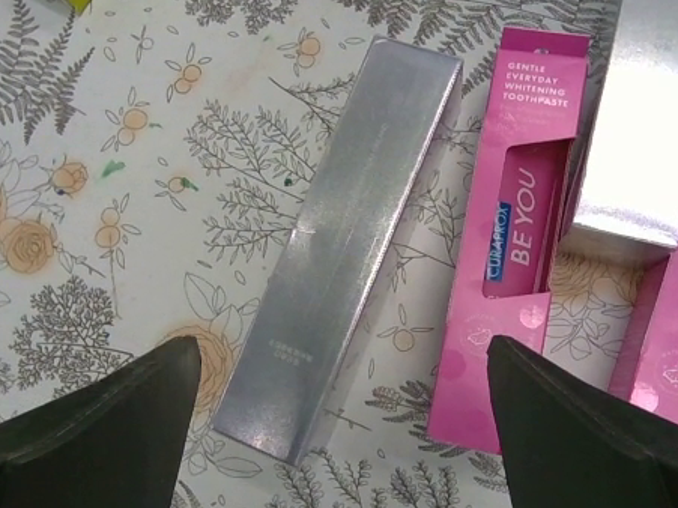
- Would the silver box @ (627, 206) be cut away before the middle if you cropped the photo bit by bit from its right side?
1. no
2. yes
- 2.
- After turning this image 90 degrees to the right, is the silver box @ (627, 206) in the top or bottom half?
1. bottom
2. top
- 1.
